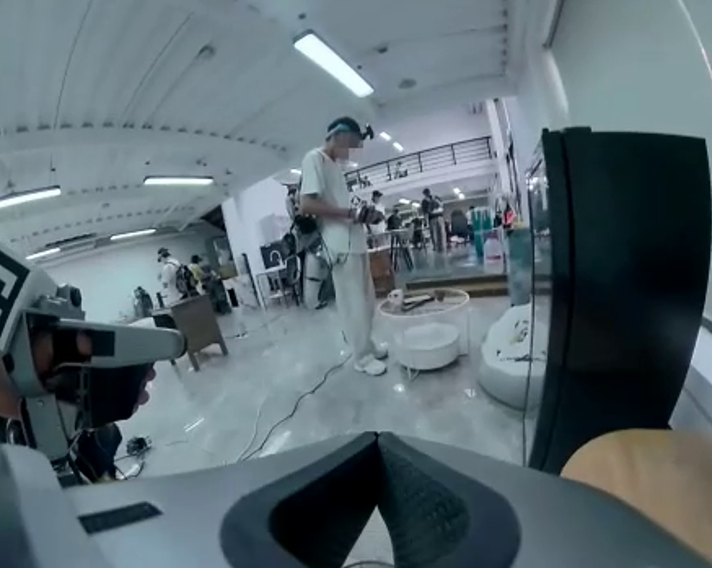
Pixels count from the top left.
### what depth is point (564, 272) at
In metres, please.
In camera coordinates, point (564, 272) has a depth of 0.415 m.

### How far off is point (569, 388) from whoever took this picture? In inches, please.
The camera is separated from point (569, 388) by 17.2 in.

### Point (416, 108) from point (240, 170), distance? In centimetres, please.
Straight-line distance, point (416, 108) to point (240, 170): 323.8 cm.

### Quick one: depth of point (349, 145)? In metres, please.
Point (349, 145) is at a depth of 1.471 m.

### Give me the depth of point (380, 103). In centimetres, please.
The range from the camera to point (380, 103) is 322.2 cm.

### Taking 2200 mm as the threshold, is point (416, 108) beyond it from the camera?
yep

